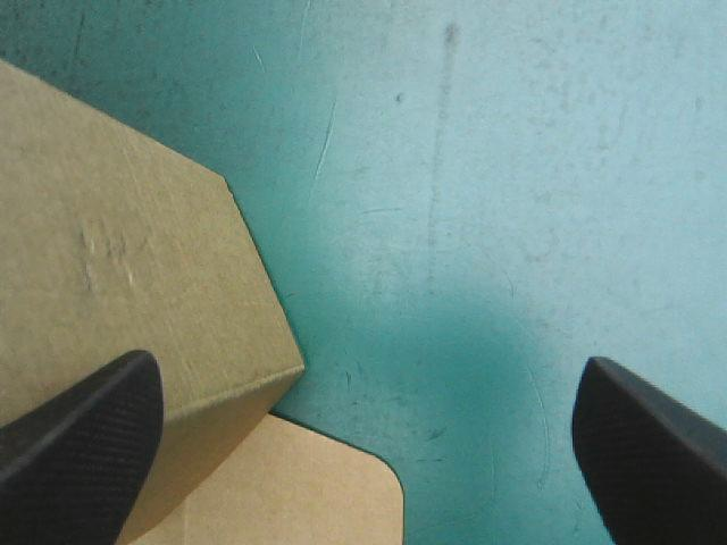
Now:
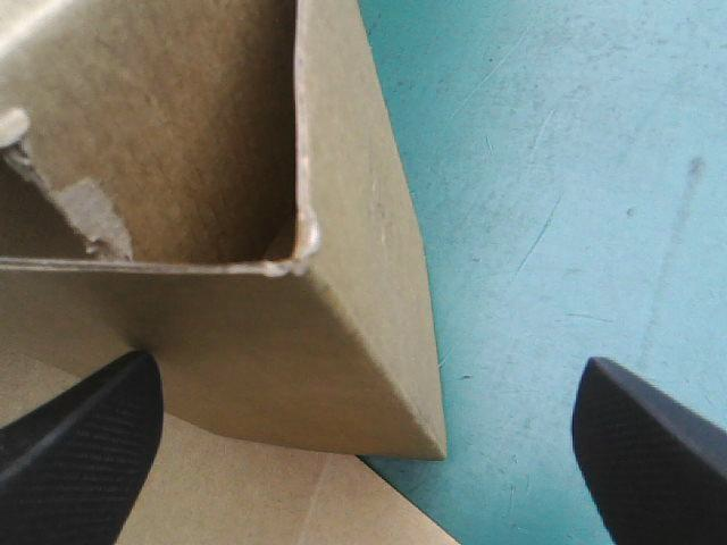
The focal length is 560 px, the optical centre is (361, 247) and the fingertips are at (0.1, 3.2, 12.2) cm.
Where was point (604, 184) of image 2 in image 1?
[372, 74]
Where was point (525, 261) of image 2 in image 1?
[317, 172]
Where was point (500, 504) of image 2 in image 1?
[341, 390]
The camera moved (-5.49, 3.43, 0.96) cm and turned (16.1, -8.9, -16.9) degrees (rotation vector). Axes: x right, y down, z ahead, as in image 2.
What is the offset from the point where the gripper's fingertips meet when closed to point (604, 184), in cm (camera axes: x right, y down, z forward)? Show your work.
In image 1: (372, 74)
Lens distortion: small
Without the rotation = (372, 74) rotated by (-16.1, 8.9, 16.9) degrees = (483, 256)
Parallax in x = 483 - 604 = -121 px
Pixels from centre = 483 - 361 = 122 px
Depth = (focal length * move right - pixels from centre * move ahead) / parallax = (560 * (-5.49) - 122 * 0.96) / (-121) = (-3074.4 - 117.12) / (-121) = -3191.52 / (-121) = 26.4 cm
Right of the camera = (x - centre x) * depth / focal length = (604 - 361) * 26.4 / 560 = 11.5 cm
Down from the camera = (y - centre y) * depth / focal length = (184 - 247) * 26.4 / 560 = -3.0 cm
Offset = (right, down, depth) - fingertips = (11.5, -3.0, 26.4) - (0.1, 3.2, 12.2) = (11.4, -6.2, 14.2) cm
If I closed now, would that point be between the fingertips? no
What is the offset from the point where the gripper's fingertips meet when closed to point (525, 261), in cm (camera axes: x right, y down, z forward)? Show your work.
In image 1: (317, 172)
Lens distortion: small
Without the rotation = (317, 172) rotated by (-16.1, 8.9, 16.9) degrees = (404, 332)
Parallax in x = 404 - 525 = -121 px
Pixels from centre = 404 - 361 = 43 px
Depth = (focal length * move right - pixels from centre * move ahead) / parallax = (560 * (-5.49) - 43 * 0.96) / (-121) = (-3074.4 - 41.28) / (-121) = -3115.68 / (-121) = 25.7 cm
Right of the camera = (x - centre x) * depth / focal length = (525 - 361) * 25.7 / 560 = 7.5 cm
Down from the camera = (y - centre y) * depth / focal length = (261 - 247) * 25.7 / 560 = 0.6 cm
Offset = (right, down, depth) - fingertips = (7.5, 0.6, 25.7) - (0.1, 3.2, 12.2) = (7.4, -2.6, 13.5) cm
If I closed now, would that point be between the fingertips? no
